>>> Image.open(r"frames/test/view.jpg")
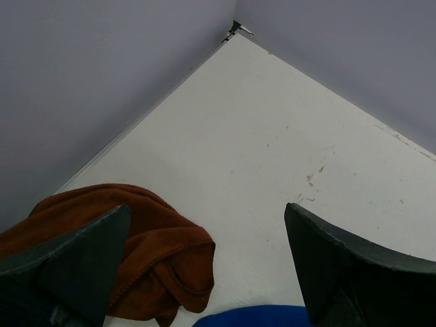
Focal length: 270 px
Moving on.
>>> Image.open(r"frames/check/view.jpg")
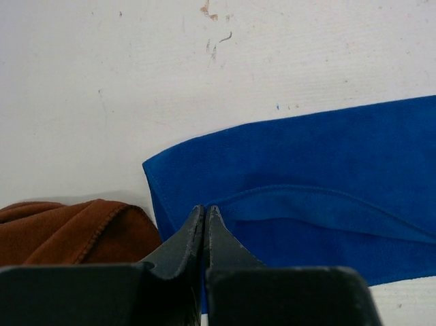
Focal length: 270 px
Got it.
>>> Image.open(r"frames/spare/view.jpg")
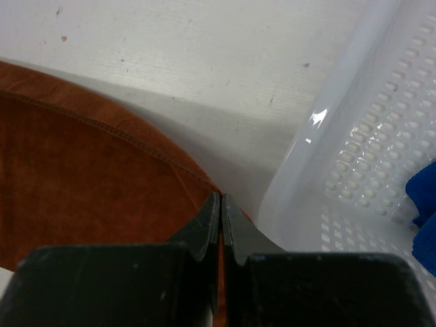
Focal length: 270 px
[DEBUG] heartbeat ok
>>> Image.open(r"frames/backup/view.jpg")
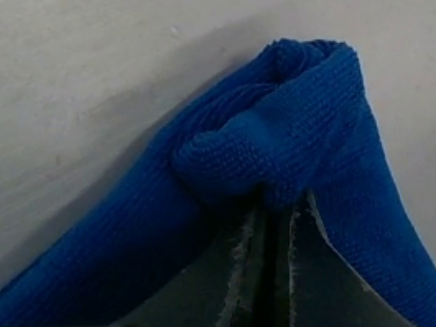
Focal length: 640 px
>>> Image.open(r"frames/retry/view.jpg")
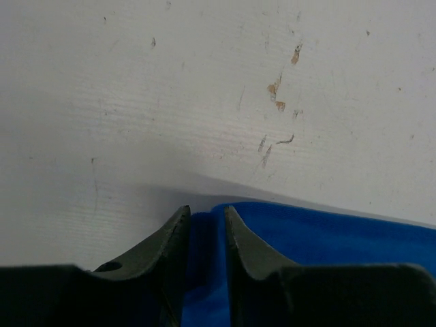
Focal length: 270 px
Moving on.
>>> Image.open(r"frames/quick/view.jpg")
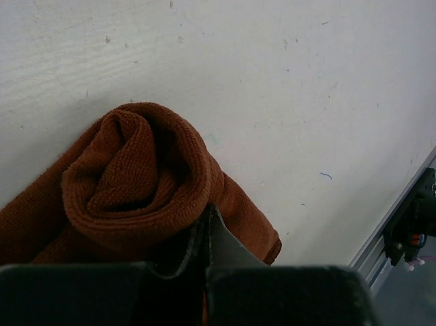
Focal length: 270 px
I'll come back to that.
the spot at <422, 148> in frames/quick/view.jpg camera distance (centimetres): 45.4
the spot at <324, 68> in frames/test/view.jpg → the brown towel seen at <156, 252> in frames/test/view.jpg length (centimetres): 52.8
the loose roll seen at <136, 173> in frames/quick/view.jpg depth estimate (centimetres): 10.2
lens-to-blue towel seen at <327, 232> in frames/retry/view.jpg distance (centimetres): 21.7
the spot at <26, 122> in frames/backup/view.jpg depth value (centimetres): 13.6
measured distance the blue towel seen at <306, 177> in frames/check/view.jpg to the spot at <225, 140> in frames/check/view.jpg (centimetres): 8.2
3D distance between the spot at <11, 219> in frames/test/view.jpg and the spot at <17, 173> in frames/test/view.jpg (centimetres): 7.3
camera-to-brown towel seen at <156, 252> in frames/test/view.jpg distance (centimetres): 31.6
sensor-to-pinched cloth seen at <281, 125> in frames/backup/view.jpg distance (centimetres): 13.5
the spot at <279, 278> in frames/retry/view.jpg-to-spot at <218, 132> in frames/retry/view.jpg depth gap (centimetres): 15.8
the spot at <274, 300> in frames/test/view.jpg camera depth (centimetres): 37.0
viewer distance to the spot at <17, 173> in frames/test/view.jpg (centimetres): 32.8
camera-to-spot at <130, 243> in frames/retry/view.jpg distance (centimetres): 19.1
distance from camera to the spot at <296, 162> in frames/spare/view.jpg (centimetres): 14.5
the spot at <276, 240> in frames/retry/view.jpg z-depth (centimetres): 20.8
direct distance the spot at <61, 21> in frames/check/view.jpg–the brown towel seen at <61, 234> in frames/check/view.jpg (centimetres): 23.7
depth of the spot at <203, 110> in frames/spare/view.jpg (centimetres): 25.6
